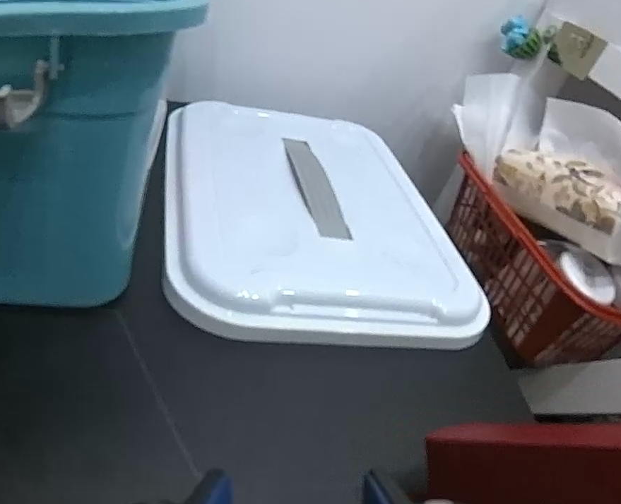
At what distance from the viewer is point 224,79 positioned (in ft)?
1.58

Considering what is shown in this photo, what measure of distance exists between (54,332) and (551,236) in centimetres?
34.6

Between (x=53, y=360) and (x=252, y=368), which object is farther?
(x=252, y=368)

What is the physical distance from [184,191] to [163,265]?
6.1 cm

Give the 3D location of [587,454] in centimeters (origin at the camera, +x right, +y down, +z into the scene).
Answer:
(9.0, 6.0, 14.1)

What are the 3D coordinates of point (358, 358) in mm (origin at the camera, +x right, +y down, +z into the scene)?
(26, 56, 272)

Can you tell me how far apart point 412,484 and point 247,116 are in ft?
1.08

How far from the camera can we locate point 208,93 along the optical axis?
19.18 inches

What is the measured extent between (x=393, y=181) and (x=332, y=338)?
0.603 ft

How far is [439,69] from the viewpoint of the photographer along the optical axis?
20.17 inches

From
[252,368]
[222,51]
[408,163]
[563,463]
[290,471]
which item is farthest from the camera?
[408,163]

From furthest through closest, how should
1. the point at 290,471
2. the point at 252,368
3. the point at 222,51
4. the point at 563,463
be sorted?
1. the point at 222,51
2. the point at 252,368
3. the point at 290,471
4. the point at 563,463

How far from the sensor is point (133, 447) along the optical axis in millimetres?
192

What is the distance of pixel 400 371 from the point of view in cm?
27.3

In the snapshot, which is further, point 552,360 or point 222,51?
point 222,51

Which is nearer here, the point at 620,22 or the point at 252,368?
the point at 252,368

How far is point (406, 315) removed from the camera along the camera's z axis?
0.29 metres

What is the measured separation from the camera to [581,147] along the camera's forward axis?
38.9 cm

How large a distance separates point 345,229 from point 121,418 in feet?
0.60

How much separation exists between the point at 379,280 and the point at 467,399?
83 mm

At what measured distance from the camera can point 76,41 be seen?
154mm

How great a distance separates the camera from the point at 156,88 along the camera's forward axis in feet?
0.62

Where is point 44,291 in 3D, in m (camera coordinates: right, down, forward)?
(-0.127, 0.014, 0.228)
